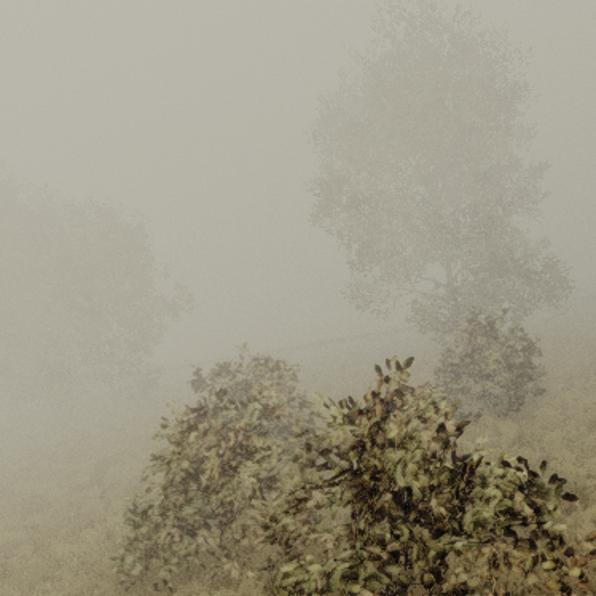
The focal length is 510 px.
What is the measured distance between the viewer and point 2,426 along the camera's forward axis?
31.8 metres

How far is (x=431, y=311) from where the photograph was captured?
25.6 m

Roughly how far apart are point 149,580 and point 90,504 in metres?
5.45

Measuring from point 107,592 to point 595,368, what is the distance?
17.6 meters

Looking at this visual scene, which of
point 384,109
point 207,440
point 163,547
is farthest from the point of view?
point 384,109

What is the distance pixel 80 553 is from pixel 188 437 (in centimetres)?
452

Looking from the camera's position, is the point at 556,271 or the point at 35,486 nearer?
the point at 35,486

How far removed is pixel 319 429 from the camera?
5262mm

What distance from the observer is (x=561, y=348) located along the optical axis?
23858 millimetres

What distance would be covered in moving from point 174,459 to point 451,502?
4669 millimetres

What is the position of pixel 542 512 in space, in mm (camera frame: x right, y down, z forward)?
(2591, 2279, 4919)

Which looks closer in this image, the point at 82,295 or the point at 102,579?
the point at 102,579

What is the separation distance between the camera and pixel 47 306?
3210cm

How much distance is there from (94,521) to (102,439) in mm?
9381

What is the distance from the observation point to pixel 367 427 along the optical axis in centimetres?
528

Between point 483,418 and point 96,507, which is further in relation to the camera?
point 483,418

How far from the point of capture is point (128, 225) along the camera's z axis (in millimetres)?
34050

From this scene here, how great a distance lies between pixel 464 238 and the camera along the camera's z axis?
2365 centimetres

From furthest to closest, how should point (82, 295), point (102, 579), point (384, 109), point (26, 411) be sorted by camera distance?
point (26, 411) → point (82, 295) → point (384, 109) → point (102, 579)

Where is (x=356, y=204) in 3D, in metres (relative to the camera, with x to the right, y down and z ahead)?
(2.88, -4.29, 24.21)

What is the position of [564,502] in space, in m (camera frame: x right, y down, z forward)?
(4.95, 3.81, 8.56)

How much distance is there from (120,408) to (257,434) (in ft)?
74.2
